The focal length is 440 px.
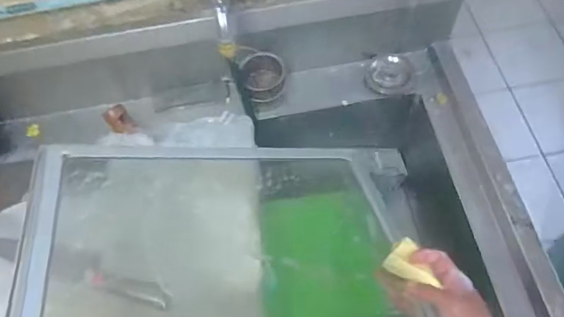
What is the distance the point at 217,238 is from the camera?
1.901ft

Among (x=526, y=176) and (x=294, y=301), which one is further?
(x=526, y=176)

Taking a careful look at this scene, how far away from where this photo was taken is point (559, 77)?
1.612m

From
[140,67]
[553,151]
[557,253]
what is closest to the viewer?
[140,67]

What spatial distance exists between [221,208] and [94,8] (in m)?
0.350

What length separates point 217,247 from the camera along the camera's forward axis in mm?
577

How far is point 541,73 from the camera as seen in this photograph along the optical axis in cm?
164.4

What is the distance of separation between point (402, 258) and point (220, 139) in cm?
32.9

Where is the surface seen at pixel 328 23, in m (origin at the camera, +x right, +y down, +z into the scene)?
(0.086, -0.246, 0.800)

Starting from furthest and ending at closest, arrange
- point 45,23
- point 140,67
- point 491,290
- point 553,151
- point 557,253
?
point 553,151, point 557,253, point 140,67, point 45,23, point 491,290

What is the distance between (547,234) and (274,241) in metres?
1.190

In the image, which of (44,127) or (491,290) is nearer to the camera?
(491,290)

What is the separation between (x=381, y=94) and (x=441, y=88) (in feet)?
0.325

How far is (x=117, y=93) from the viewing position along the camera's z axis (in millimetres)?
798

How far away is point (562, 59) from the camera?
5.244 feet

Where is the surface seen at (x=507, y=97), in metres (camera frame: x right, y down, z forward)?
(0.804, -0.217, 1.562)

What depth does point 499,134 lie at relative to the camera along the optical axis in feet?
5.226

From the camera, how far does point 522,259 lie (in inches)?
22.92

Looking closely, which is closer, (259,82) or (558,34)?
(259,82)

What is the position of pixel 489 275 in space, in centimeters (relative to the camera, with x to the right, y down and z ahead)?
(27.7, 15.6, 58.6)

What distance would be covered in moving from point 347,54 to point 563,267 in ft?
3.090

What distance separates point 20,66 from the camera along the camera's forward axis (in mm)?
737

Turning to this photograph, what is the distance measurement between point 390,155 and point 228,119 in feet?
1.172
